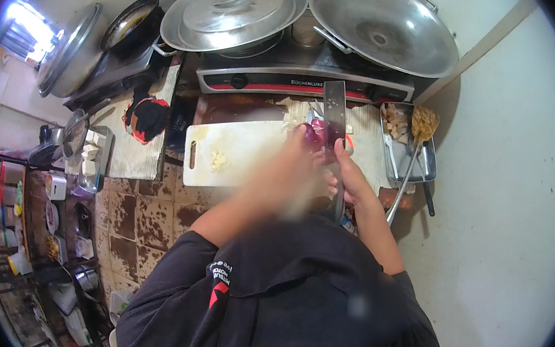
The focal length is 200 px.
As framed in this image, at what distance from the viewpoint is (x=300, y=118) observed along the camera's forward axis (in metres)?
0.606

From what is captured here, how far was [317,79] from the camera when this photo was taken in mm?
563

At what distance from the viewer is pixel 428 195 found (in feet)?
1.544

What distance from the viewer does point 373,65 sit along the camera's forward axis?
52.3cm

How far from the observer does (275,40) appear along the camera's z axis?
55.4cm

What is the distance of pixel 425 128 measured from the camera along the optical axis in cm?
53.7

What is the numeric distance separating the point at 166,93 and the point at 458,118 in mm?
1008

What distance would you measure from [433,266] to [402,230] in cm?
28.9

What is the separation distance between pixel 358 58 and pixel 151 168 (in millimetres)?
740

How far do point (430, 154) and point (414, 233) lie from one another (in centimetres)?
36.4

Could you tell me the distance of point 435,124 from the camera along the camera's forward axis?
514 millimetres

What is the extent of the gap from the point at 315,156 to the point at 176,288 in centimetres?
34.4

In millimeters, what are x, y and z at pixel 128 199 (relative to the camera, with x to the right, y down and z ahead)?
(-1337, 226, 1459)

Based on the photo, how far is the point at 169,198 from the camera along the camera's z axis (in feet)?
4.509

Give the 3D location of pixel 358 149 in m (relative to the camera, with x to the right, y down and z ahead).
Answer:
(0.249, -0.074, 0.588)

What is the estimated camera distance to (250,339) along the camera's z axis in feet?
0.464

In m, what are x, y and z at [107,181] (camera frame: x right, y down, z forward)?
(-1.695, 0.071, 1.510)

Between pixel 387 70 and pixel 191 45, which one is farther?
pixel 387 70

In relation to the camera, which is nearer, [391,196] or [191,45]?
[191,45]

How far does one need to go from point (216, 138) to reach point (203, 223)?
0.350m
